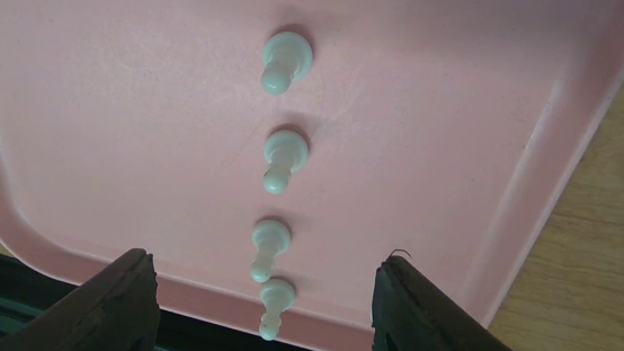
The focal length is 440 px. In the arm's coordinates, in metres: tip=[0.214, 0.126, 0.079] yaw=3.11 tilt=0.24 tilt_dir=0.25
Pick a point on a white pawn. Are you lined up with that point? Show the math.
White pawn: at (277, 294)
Where the gripper would land: (315, 126)
Error right in the picture ≈ -0.010 m
Error up in the picture ≈ -0.083 m
Picture right, in the arm's axes = (cos(yaw), sin(yaw)) = (cos(3.11), sin(3.11)) = (-1.000, 0.032)
Picture up, in the arm's axes = (-sin(yaw), cos(yaw)) = (-0.032, -1.000)
Move = error right · picture right + error up · picture up = -0.010 · (-1.000, 0.032) + (-0.083) · (-0.032, -1.000) = (0.013, 0.083) m
Target = tip + move = (0.214, 0.126) + (0.013, 0.083) = (0.227, 0.209) m
Distance to move = √(0.013² + 0.083²) = 0.084 m
Lined up (within 0.02 m)? 0.084 ≥ 0.02, so no
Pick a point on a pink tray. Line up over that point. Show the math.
Pink tray: at (97, 3)
Where the gripper would land: (315, 126)
Error right in the picture ≈ -0.075 m
Error up in the picture ≈ 0.038 m
Picture right, in the arm's axes = (cos(yaw), sin(yaw)) = (cos(3.11), sin(3.11)) = (-1.000, 0.032)
Picture up, in the arm's axes = (-sin(yaw), cos(yaw)) = (-0.032, -1.000)
Move = error right · picture right + error up · picture up = -0.075 · (-1.000, 0.032) + 0.038 · (-0.032, -1.000) = (0.074, -0.040) m
Target = tip + move = (0.214, 0.126) + (0.074, -0.040) = (0.288, 0.086) m
Distance to move = √(0.074² + (-0.040)²) = 0.084 m
Lined up already (within 0.02 m)? 0.084 ≥ 0.02, so no
